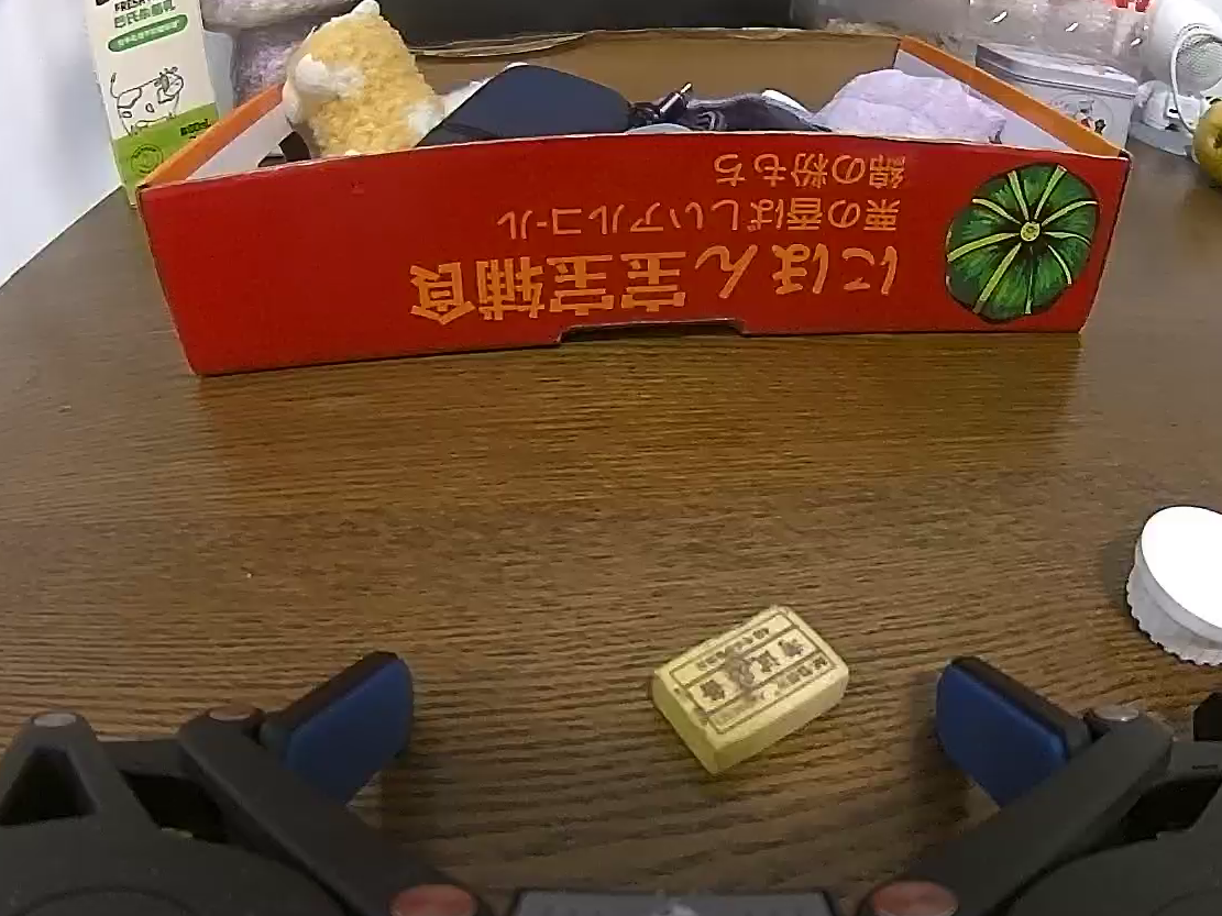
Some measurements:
In a depth visualization where nearer surfaces are drawn brighter, which would appear darker, the plush toy or the small yellow block near (749, 703)?
Answer:
the plush toy
If the plush toy gets picked up only if it is not closer to the camera than the small yellow block near (749, 703), does the plush toy get picked up?
Answer:
yes
If the plush toy had been mistakenly moved to exactly where the small yellow block near (749, 703) is, which way would it need to go back in the image, right or left?
Answer:
left
After applying np.flipud to the image, which would appear lower, the plush toy or the small yellow block near (749, 703)?
Answer:
the plush toy
To keep the plush toy in view, which half of the photo should you cover, the right or left?
Answer:
right
